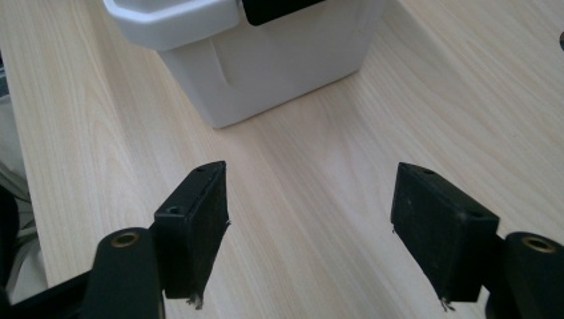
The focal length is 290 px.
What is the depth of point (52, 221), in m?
0.23
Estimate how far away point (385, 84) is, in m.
0.27
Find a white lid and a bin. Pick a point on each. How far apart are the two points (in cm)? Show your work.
White lid: at (161, 24), depth ≈ 13.2 cm
Bin: at (252, 52), depth ≈ 18.3 cm
Gap across the image ≈ 3.7 cm
Depth gap = 18.3 - 13.2 = 5.1 cm
Distance = √(gap across the image² + depth gap²) = √(3.7² + 5.1²) = 6.3 cm
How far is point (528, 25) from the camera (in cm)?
29.4
